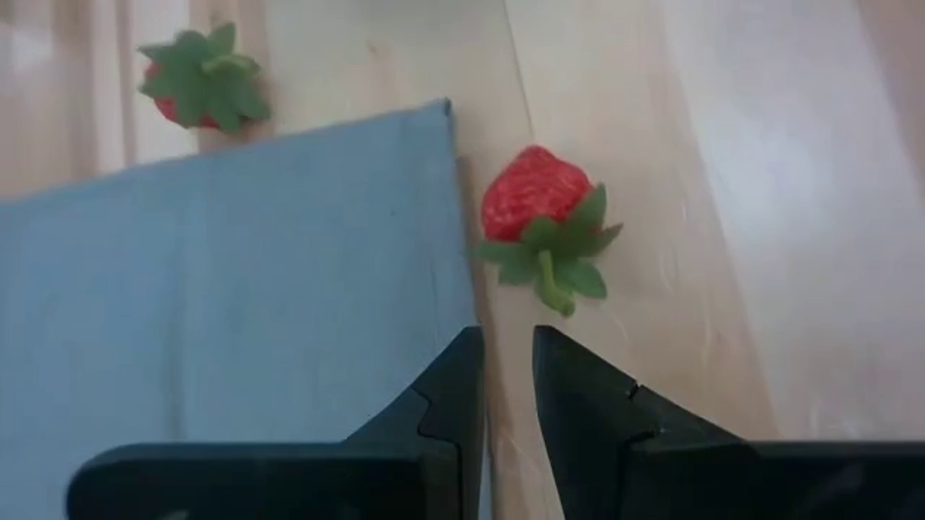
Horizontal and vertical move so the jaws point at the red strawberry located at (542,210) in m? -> right by 0.008 m and up by 0.027 m
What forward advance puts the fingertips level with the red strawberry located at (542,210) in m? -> 0.015 m
